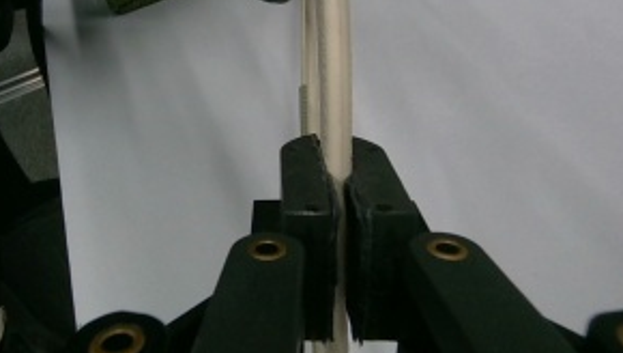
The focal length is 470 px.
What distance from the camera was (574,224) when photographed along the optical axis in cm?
21.4

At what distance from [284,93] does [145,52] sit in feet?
0.364

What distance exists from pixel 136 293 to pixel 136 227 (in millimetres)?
36

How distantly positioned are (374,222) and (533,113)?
0.208 metres

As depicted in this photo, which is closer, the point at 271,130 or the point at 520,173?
the point at 520,173

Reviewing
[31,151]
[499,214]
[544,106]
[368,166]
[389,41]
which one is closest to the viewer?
[368,166]

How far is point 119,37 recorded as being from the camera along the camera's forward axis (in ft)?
1.067

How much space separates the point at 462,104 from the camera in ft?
0.844

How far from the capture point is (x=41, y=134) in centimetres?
126.0

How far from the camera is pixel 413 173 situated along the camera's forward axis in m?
0.238

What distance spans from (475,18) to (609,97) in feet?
0.294

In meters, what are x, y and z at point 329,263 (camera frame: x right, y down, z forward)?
(0.003, 0.014, 0.079)

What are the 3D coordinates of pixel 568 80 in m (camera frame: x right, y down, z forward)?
(0.139, -0.052, 0.258)

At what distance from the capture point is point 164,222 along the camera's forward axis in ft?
0.778

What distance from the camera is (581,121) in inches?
9.56

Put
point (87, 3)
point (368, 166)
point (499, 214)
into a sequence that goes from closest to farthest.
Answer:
1. point (368, 166)
2. point (499, 214)
3. point (87, 3)

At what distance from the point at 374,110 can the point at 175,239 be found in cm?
12.7

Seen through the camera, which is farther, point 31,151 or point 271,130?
point 31,151

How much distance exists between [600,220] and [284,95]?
0.558ft

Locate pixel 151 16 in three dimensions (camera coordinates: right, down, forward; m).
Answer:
(-0.119, -0.119, 0.334)

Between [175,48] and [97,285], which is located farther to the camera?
[175,48]

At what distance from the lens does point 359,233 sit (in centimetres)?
7.8

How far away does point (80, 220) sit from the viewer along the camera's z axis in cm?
24.3
